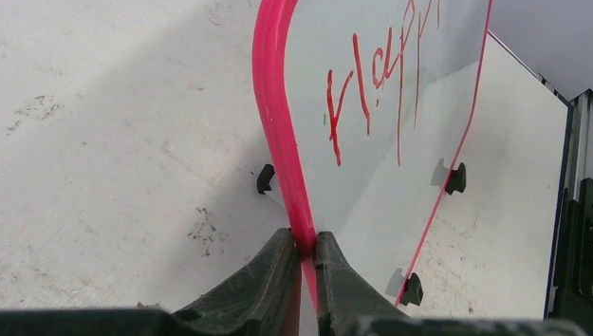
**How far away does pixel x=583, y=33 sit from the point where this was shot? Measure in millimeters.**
643 mm.

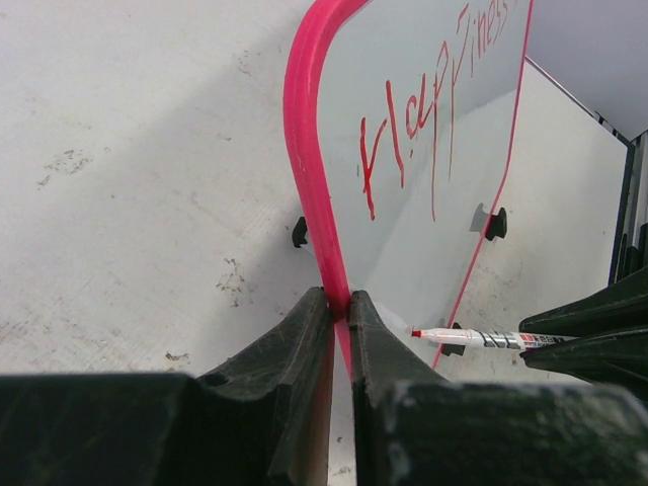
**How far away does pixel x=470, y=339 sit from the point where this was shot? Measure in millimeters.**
239 mm.

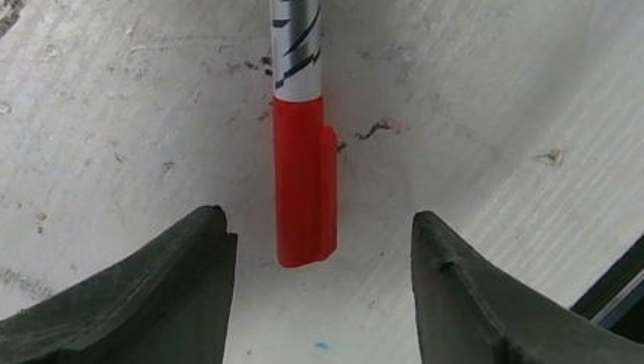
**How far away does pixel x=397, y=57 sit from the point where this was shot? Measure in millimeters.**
142 mm.

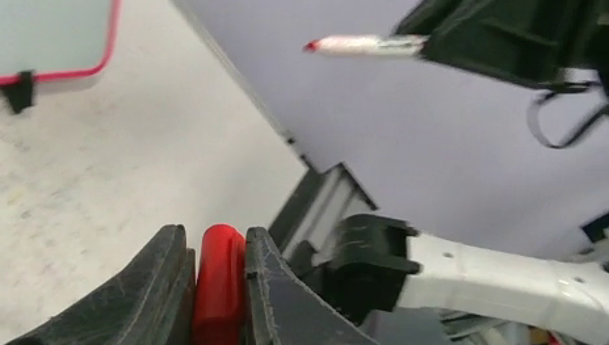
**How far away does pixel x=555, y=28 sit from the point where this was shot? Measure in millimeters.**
304 mm.

